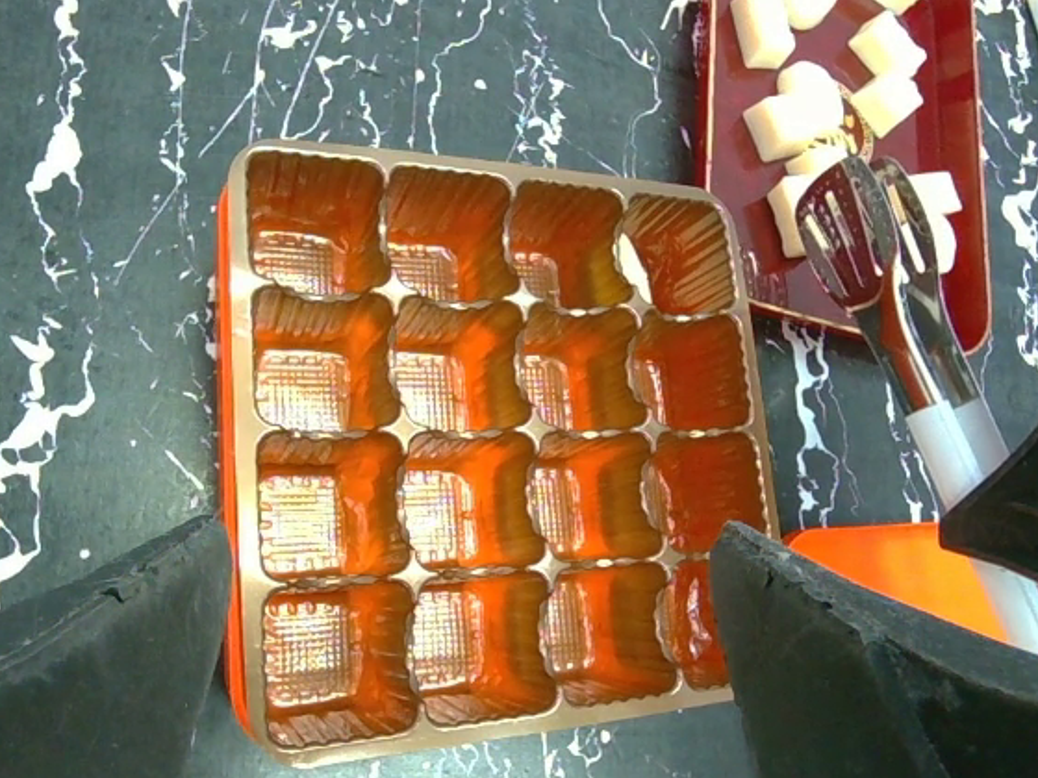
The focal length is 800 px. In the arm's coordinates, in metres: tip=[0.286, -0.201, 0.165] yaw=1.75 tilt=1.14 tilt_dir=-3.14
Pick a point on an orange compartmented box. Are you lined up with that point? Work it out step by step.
Orange compartmented box: pixel (492, 391)
Spot straight below the gripper: (361, 572)
Gap right in the picture ≈ 0.050 m
Gap up in the picture ≈ 0.066 m
Picture right, in the arm's axes = (cos(yaw), sin(yaw)) = (cos(1.75), sin(1.75)) = (-0.178, 0.984)
Picture up, in the arm's axes = (-sin(yaw), cos(yaw)) = (-0.984, -0.178)
Move = gap right · picture right + gap up · picture up = 0.050 · (-0.178, 0.984) + 0.066 · (-0.984, -0.178) = (-0.074, 0.037) m
Goal = tip + move = (0.286, -0.201) + (-0.074, 0.037) = (0.212, -0.164) m
Length of the move = √((-0.074)² + 0.037²) = 0.083 m
Lined up (within 0.02 m)? 0.083 ≥ 0.02, so no
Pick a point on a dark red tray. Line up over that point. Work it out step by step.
Dark red tray: pixel (935, 141)
Spot straight below the gripper: (361, 572)
Gap right in the picture ≈ 0.312 m
Gap up in the picture ≈ 0.239 m
Picture right, in the arm's axes = (cos(yaw), sin(yaw)) = (cos(1.75), sin(1.75)) = (-0.178, 0.984)
Picture up, in the arm's axes = (-sin(yaw), cos(yaw)) = (-0.984, -0.178)
Move = gap right · picture right + gap up · picture up = 0.312 · (-0.178, 0.984) + 0.239 · (-0.984, -0.178) = (-0.291, 0.264) m
Goal = tip + move = (0.286, -0.201) + (-0.291, 0.264) = (-0.005, 0.063) m
Length of the move = √((-0.291)² + 0.264²) = 0.393 m
Lined up before the move (within 0.02 m)? 0.393 ≥ 0.02, so no
